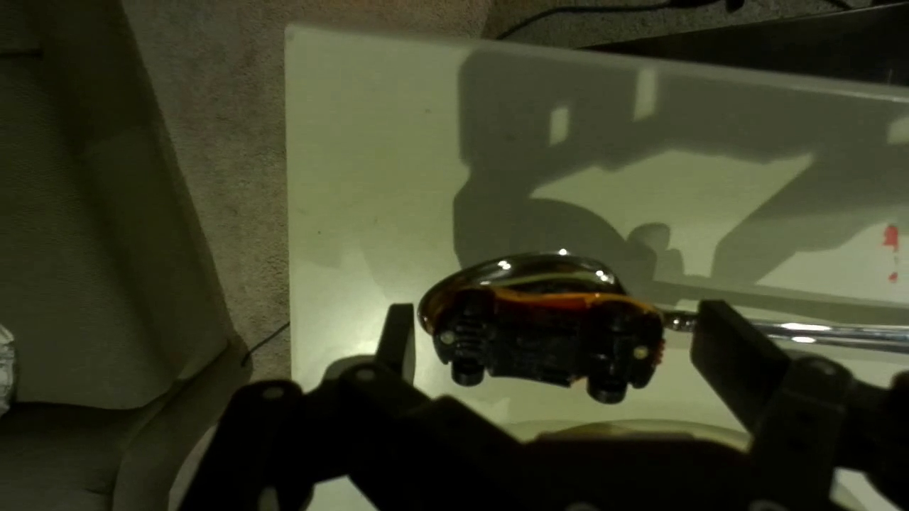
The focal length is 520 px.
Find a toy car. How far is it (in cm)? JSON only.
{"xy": [540, 348], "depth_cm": 14.7}
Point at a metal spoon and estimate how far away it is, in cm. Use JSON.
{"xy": [817, 330], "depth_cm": 16.5}
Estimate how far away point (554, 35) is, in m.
1.160
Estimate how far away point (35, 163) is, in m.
1.103
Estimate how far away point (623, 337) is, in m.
0.139
